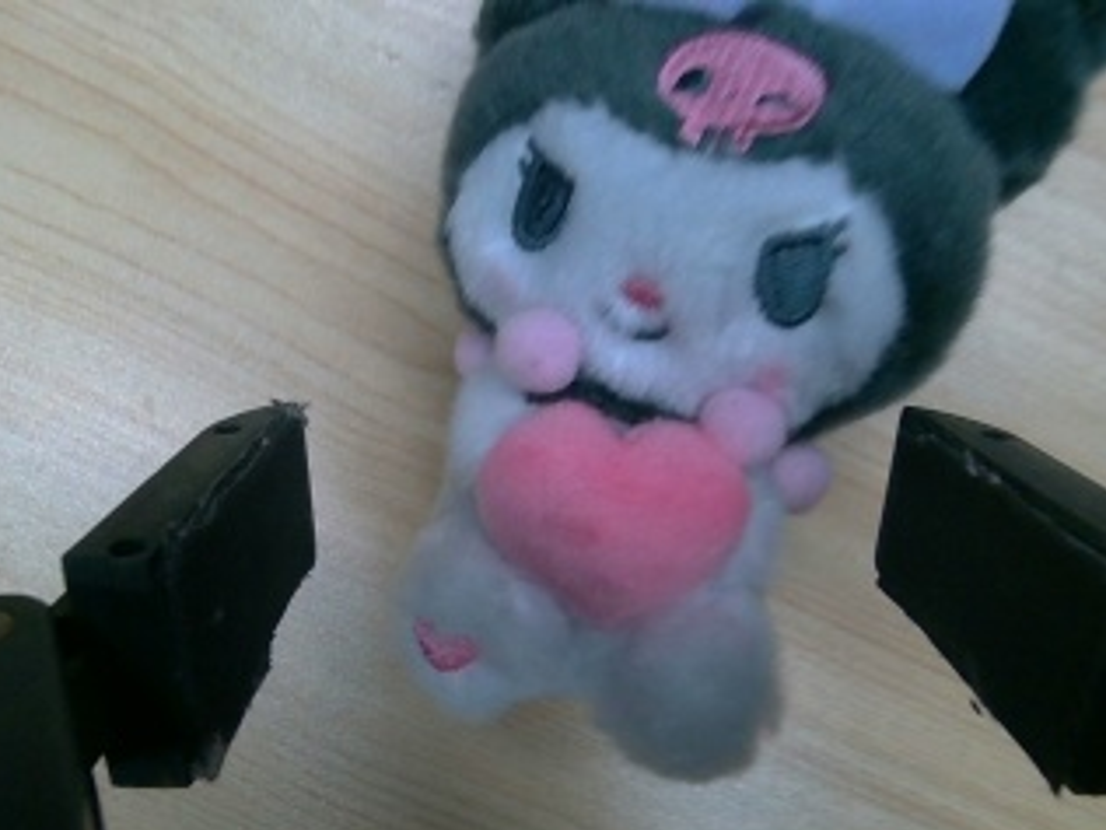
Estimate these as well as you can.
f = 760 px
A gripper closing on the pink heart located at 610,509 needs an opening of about 2.8 cm.
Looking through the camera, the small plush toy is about 8.4 cm away.
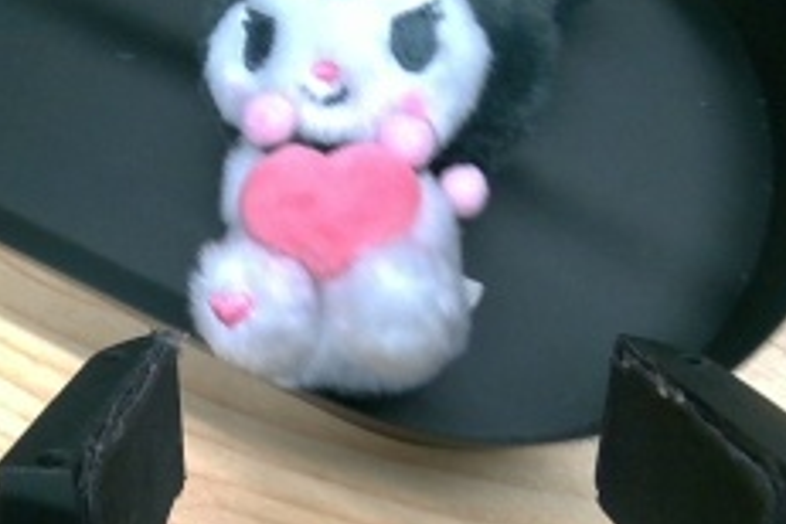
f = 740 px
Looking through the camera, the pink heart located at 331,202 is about 13.6 cm away.
